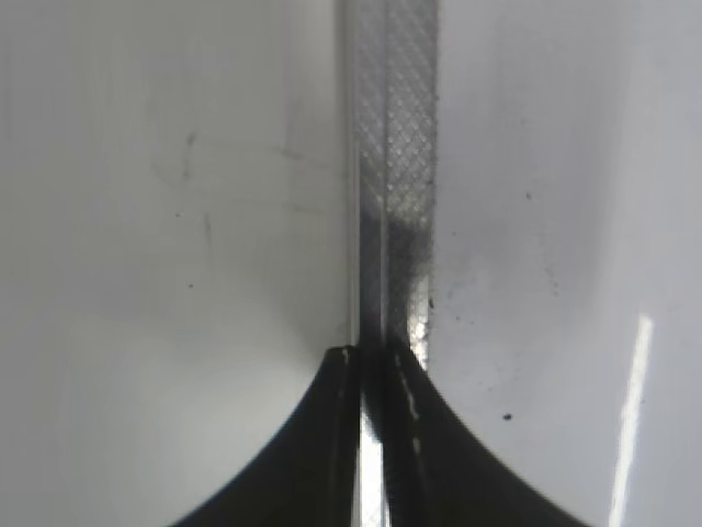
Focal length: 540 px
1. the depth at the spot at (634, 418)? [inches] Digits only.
5.2
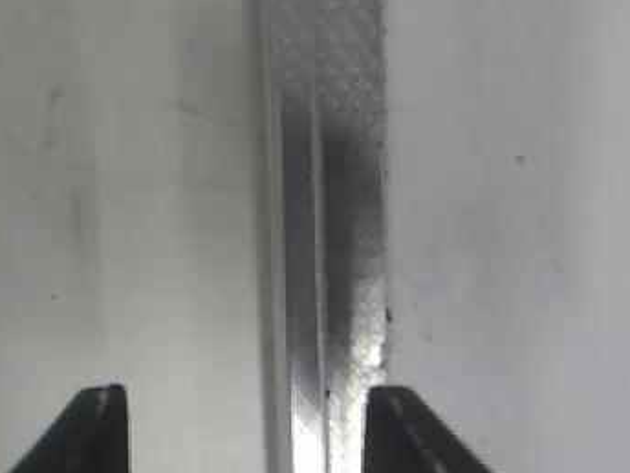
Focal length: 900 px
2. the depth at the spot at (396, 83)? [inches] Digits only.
5.3
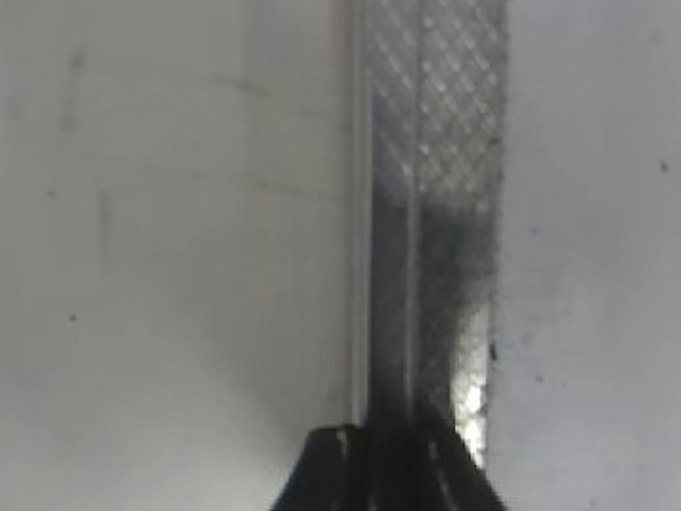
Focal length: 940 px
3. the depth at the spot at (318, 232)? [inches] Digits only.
4.4
